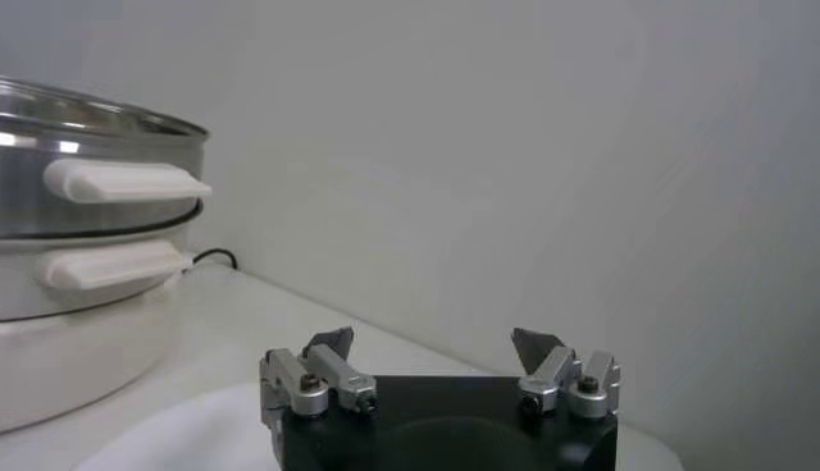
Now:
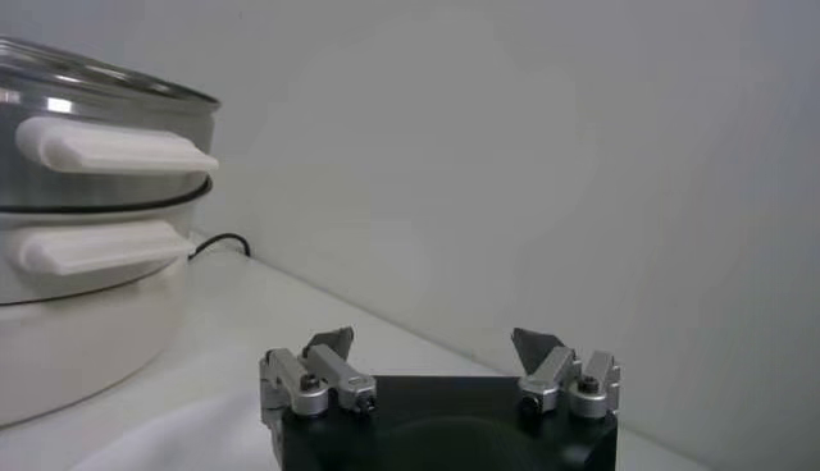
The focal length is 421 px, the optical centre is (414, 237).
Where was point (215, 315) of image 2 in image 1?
[209, 324]
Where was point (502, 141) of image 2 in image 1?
[465, 155]
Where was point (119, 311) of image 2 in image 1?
[127, 321]
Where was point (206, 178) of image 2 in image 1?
[198, 201]
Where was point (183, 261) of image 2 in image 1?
[179, 275]
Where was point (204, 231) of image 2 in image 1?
[194, 247]
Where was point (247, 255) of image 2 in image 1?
[235, 268]
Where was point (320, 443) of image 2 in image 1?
on the gripper
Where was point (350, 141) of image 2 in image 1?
[328, 159]
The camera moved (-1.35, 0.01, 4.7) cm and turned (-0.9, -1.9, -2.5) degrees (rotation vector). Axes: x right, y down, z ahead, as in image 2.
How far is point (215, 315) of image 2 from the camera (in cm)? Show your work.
Same point in image 1: (209, 324)
Lens distortion: small
With the camera's turn undone = (209, 324) rotated by (0.9, 1.9, 2.5) degrees = (223, 307)
Disparity in x = 223 - 215 = 8 px, too small to triangulate
Depth ~ 43.4 cm
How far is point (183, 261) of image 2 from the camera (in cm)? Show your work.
Same point in image 1: (179, 275)
Lens distortion: small
With the camera's turn undone = (179, 275) rotated by (0.9, 1.9, 2.5) degrees = (196, 258)
Disparity in x = 196 - 183 = 13 px
Pixels from centre = 196 - 414 = -218 px
Depth = (focal length * move right - pixels from centre * move ahead) / disparity = (421 * (-1.35) - (-218) * 4.7) / 13 = (-568.35 - (-1024.6)) / 13 = 456.25 / 13 = 35.1 cm
